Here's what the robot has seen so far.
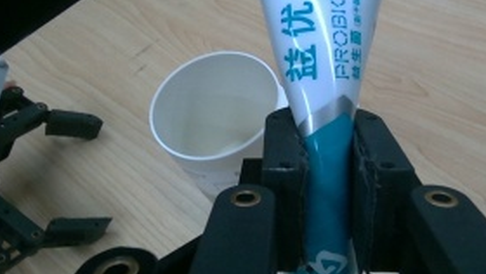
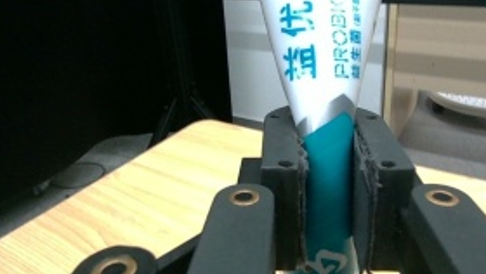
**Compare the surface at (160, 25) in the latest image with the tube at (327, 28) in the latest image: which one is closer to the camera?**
tube at (327, 28) in the latest image

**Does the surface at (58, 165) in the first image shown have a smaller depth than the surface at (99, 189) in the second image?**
yes

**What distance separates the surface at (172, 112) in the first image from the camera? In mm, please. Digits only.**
241

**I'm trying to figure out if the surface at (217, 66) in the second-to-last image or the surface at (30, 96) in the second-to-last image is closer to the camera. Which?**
surface at (217, 66) in the second-to-last image

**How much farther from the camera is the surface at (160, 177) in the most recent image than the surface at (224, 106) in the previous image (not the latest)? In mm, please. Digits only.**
169

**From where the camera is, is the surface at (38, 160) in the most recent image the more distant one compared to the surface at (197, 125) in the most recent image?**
yes

